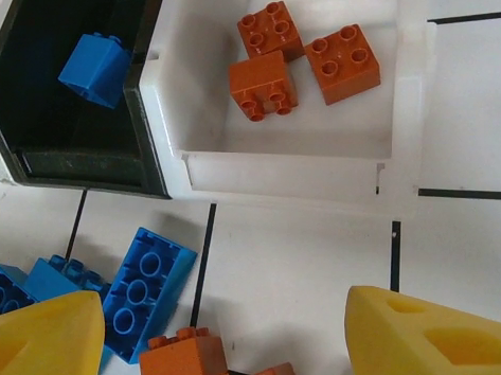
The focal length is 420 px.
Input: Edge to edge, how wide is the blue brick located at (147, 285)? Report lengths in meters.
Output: around 0.036 meters
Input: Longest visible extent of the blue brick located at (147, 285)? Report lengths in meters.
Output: around 0.063 meters
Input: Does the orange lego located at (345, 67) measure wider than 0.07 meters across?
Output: no
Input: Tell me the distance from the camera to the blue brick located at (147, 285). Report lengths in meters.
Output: around 0.221 meters
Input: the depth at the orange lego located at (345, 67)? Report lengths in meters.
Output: around 0.222 meters
